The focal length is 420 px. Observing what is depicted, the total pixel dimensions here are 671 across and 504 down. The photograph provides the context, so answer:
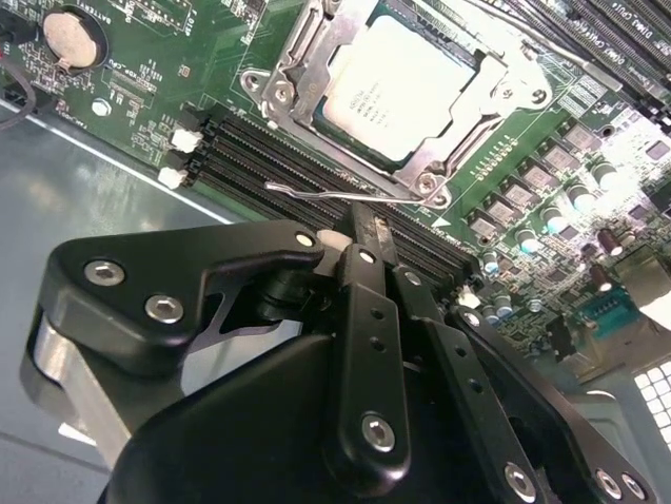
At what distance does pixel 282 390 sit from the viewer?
7.1 cm

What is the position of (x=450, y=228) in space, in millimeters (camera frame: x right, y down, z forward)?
(55, -11, 199)

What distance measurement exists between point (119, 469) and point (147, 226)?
142 mm

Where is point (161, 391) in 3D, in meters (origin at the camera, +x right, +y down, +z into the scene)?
(-0.028, 0.023, 0.068)

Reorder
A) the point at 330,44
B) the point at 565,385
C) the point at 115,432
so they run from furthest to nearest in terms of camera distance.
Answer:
the point at 565,385, the point at 330,44, the point at 115,432

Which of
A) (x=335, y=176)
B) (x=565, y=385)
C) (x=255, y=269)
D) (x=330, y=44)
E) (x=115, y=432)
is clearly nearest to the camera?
(x=115, y=432)

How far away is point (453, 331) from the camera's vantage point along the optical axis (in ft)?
0.330

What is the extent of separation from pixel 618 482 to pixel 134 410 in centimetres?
9.0

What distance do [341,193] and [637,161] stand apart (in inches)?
4.83

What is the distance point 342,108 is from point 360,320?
0.329 ft

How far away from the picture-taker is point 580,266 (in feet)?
0.669

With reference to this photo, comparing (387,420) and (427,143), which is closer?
(387,420)

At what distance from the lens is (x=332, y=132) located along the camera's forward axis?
17.1cm

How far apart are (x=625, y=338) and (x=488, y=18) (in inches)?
6.55

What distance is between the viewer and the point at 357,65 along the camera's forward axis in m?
0.150

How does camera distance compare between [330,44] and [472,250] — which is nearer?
[330,44]

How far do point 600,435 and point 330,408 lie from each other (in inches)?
2.58

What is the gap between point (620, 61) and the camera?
144 millimetres

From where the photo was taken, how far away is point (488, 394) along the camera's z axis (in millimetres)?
84

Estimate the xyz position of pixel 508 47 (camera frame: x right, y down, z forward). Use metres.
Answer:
(0.061, -0.072, 0.145)

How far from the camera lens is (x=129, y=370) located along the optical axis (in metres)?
0.067

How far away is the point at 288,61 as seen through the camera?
0.154 metres

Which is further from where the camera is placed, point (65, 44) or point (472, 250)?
point (472, 250)
